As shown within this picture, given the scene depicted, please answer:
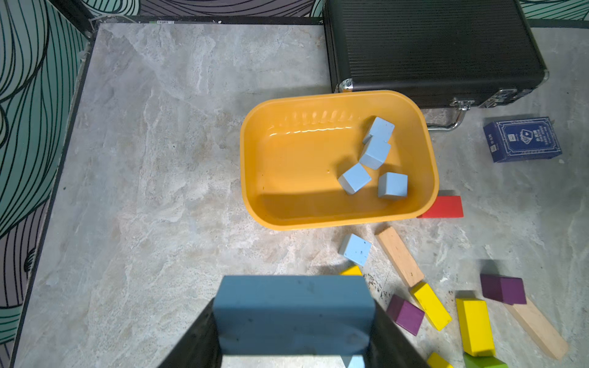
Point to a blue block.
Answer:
[293,296]

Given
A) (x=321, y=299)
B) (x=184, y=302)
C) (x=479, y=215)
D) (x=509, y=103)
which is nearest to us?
(x=321, y=299)

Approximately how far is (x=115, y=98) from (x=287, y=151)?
309mm

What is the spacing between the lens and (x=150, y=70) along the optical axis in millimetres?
367

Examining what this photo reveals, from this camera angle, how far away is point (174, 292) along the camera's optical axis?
0.942 ft

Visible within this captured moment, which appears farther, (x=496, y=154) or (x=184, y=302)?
(x=496, y=154)

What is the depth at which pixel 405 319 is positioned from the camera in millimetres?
254

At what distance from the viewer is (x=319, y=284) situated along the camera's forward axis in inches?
3.41

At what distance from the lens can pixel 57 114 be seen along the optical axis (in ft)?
1.239

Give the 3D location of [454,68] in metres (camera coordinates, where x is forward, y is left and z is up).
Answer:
(0.291, -0.231, 0.157)

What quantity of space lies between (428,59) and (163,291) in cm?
48.3

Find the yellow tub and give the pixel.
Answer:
[252, 166]

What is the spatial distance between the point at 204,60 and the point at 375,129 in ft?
1.036

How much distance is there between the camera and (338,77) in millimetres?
296

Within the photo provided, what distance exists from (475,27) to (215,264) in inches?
19.73

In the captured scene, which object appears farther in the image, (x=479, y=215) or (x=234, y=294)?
(x=479, y=215)

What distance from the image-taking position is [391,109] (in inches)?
11.70

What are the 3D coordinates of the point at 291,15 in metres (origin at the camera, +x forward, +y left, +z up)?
(0.412, -0.001, 0.320)

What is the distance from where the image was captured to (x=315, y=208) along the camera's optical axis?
30.9cm
